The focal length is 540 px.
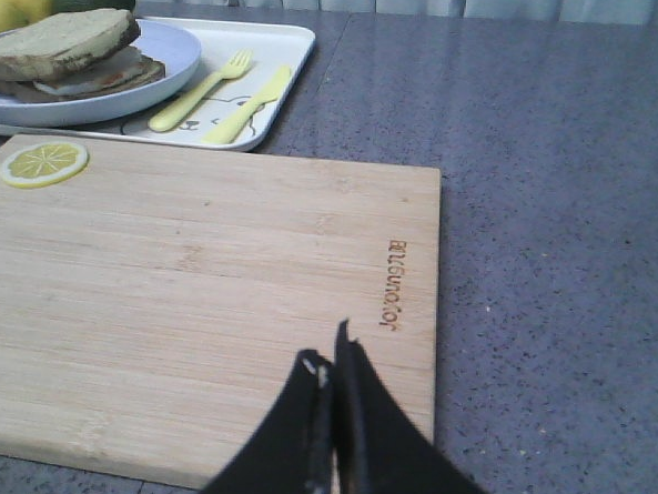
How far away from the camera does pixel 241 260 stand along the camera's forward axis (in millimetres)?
317

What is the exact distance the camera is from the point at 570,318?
1.003 feet

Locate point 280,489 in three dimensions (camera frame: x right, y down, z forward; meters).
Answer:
(-0.006, 0.029, 0.067)

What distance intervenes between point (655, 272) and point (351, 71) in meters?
0.343

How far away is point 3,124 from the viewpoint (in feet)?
1.435

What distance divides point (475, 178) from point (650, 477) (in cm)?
23.0

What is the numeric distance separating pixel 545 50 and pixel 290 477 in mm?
629

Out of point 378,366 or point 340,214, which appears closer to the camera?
point 378,366

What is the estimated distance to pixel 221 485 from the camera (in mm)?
68

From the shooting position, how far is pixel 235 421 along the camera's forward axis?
0.240 metres

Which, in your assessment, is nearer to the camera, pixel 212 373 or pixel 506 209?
pixel 212 373

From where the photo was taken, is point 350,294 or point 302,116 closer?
point 350,294

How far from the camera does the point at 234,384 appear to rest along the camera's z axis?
25.3 cm

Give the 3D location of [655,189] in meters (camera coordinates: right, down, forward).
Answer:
(0.234, -0.042, 0.399)

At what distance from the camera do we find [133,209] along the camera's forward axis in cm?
35.4

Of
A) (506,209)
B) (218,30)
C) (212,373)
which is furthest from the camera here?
(218,30)

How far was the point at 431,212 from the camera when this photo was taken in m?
0.350

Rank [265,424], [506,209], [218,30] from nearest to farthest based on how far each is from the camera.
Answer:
[265,424], [506,209], [218,30]

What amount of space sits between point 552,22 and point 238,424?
2.066 ft

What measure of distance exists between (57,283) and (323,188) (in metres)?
0.173

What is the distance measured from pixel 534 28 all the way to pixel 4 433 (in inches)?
25.76

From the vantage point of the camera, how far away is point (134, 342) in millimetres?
272

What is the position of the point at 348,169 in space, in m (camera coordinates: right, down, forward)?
(0.014, -0.055, 0.388)
